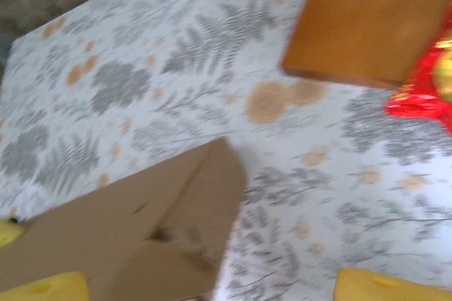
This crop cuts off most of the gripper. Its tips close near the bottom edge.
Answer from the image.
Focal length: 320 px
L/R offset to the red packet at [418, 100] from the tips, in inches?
For the fingers to line up with the red packet at [418, 100], the hand should shift 5.8 inches right.
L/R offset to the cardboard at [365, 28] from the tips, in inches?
For the fingers to line up with the cardboard at [365, 28], the hand should shift 5.3 inches right.
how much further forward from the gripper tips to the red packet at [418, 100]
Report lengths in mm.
Along the tool axis, the red packet at [418, 100] sits beyond the tool tip by 148 millimeters.
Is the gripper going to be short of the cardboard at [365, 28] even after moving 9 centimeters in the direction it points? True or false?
True.
